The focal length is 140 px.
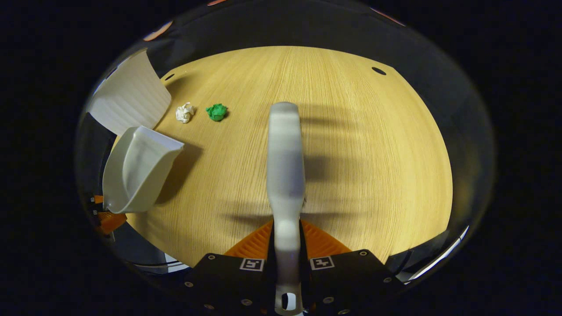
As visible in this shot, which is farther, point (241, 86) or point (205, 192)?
point (241, 86)

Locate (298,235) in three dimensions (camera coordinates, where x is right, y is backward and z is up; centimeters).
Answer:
(1.5, -10.8, -7.4)

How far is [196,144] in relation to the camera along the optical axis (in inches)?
7.42

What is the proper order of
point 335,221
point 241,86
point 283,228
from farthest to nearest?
point 241,86, point 335,221, point 283,228

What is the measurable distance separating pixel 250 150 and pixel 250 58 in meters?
0.318

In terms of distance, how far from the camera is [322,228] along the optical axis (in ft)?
0.481

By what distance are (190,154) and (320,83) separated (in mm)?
266

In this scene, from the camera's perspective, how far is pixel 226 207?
15.9cm

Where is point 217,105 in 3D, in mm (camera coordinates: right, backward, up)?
(-104, -194, 103)

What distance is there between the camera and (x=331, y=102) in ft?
0.660

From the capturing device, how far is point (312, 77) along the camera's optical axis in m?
0.228

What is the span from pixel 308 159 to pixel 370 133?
0.112 metres

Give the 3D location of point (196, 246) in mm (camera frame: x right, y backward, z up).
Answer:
(-123, -139, -141)

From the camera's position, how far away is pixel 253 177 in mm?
170

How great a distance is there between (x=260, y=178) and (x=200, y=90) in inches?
10.45

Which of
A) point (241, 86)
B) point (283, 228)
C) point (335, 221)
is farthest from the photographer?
point (241, 86)

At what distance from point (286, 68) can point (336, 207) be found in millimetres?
314

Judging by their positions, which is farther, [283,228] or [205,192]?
[205,192]

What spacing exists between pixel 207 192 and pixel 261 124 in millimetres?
131

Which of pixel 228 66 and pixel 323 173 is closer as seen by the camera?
pixel 323 173

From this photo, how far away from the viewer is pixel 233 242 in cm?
14.4

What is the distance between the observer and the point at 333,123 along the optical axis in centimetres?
18.7

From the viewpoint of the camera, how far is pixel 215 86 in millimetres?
235
